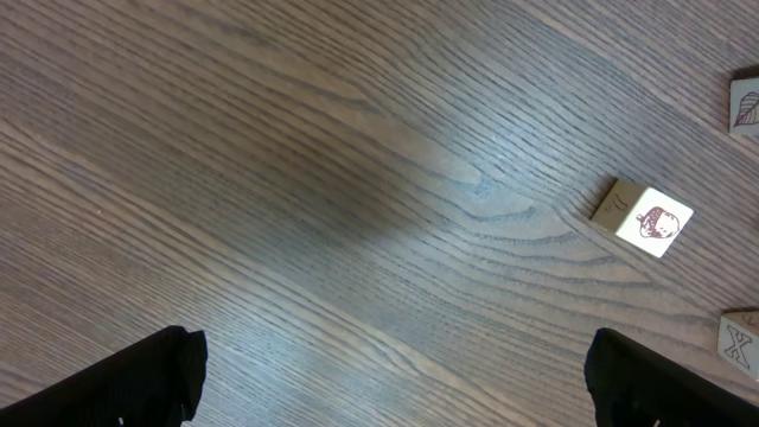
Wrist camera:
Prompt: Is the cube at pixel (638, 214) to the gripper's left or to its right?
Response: right

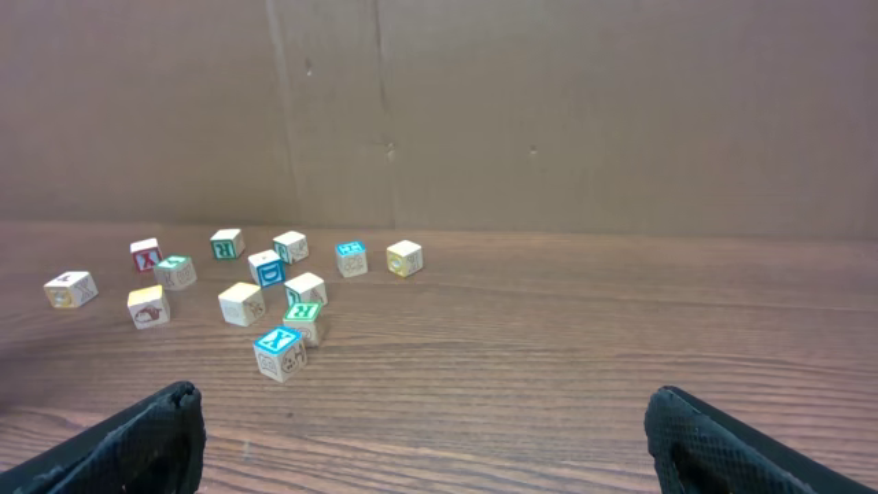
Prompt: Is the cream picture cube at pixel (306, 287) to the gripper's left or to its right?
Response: left

